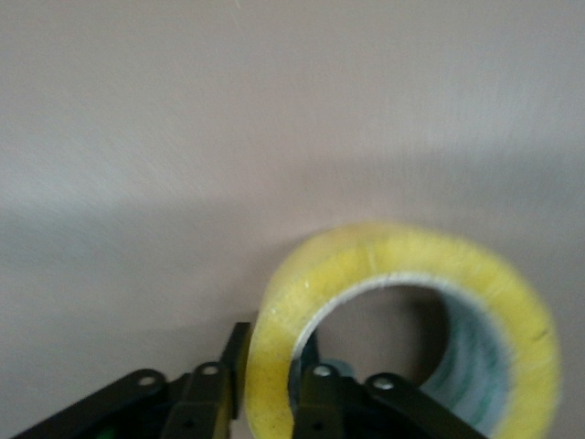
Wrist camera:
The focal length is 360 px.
(1) Looking at this photo, what's the depth of pixel x=162, y=71 (cm)? Use a full sentence.
Solution: Along the camera's viewing axis, pixel x=162, y=71 is 15.4 centimeters out.
(2) Looking at this photo, what's the depth of pixel x=388, y=26 (cm)? Use a full sentence.
Solution: Along the camera's viewing axis, pixel x=388, y=26 is 15.3 centimeters out.
(3) Looking at this photo, what's the depth of pixel x=528, y=57 (cm)? Use a full sentence.
Solution: Along the camera's viewing axis, pixel x=528, y=57 is 15.5 centimeters out.
(4) Looking at this photo, what's the depth of pixel x=381, y=14 (cm)? Use a full sentence.
Solution: Along the camera's viewing axis, pixel x=381, y=14 is 15.3 centimeters out.
(5) Looking at this photo, what's the depth of pixel x=139, y=137 (cm)? Use a full sentence.
Solution: Along the camera's viewing axis, pixel x=139, y=137 is 15.7 centimeters out.
(6) Looking at this photo, what's the depth of pixel x=51, y=229 (cm)? Use a full sentence.
Solution: Along the camera's viewing axis, pixel x=51, y=229 is 16.0 centimeters out.
(7) What's the range from the camera to pixel x=109, y=138 (cm)? Use a full sentence.
Solution: The depth of pixel x=109, y=138 is 15.7 centimeters.
(8) Pixel x=162, y=71 is how far from pixel x=388, y=26 (cm)? Use a full sentence.
Solution: As the crow flies, pixel x=388, y=26 to pixel x=162, y=71 is 10.1 centimeters.
